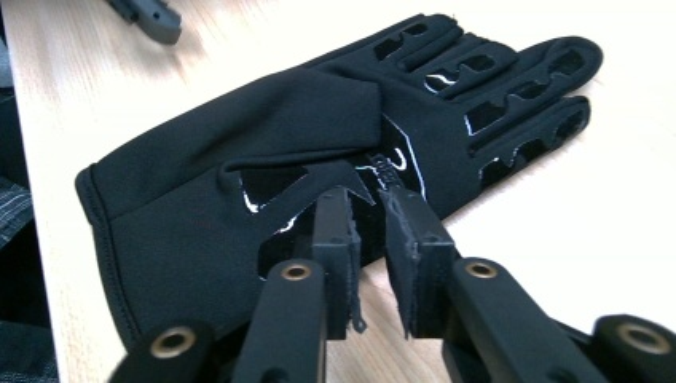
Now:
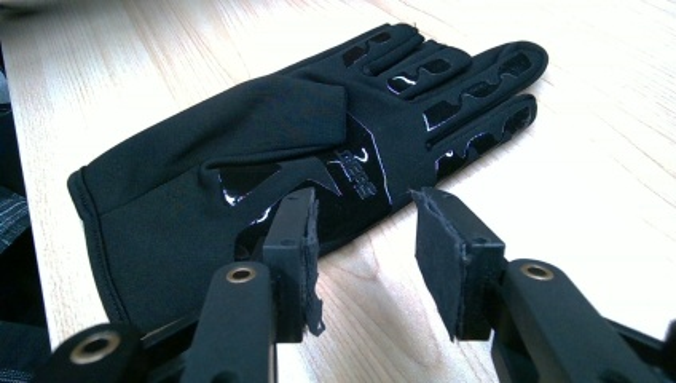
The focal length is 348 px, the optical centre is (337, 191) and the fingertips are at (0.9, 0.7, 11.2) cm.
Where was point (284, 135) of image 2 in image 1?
[311, 136]
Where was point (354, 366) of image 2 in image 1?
out of view
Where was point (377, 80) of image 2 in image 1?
[413, 77]
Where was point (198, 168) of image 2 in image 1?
[217, 169]
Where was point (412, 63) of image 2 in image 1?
[451, 58]
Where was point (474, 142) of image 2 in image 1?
[522, 149]
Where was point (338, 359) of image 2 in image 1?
out of view
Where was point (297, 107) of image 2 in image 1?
[325, 105]
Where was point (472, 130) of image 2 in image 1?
[520, 135]
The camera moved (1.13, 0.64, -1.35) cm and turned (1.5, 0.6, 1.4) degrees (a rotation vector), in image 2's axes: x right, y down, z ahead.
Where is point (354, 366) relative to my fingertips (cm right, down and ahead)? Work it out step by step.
Same point in image 1: out of view, so can't triangulate
Depth: about 12.1 cm
Right of the camera = (x - centre x) * depth / focal length = (354 - 337) * 12.1 / 348 = 0.6 cm
Down from the camera = (y - centre y) * depth / focal length = (366 - 191) * 12.1 / 348 = 6.1 cm
From the fingertips = (right, down, depth) - fingertips = (0.6, 6.1, 12.1) - (0.9, 0.7, 11.2) = (-0.3, 5.4, 0.9) cm
Between the fingers? no
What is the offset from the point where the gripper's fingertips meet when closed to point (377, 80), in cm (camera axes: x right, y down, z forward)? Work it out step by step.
Same point in image 1: (413, 77)
Lens distortion: small
Without the rotation = (413, 77) rotated by (-1.5, -0.6, -1.4) degrees = (406, 85)
Disparity in x = 406 - 377 = 29 px
Pixels from centre = 406 - 337 = 69 px
Depth = (focal length * move right - pixels from centre * move ahead) / disparity = (348 * 1.13 - 69 * (-1.35)) / 29 = (393.24 - (-93.15)) / 29 = 486.39 / 29 = 16.8 cm
Right of the camera = (x - centre x) * depth / focal length = (377 - 337) * 16.8 / 348 = 1.9 cm
Down from the camera = (y - centre y) * depth / focal length = (80 - 191) * 16.8 / 348 = -5.4 cm
From the fingertips = (right, down, depth) - fingertips = (1.9, -5.4, 16.8) - (0.9, 0.7, 11.2) = (1.0, -6.1, 5.6) cm
Between the fingers? no
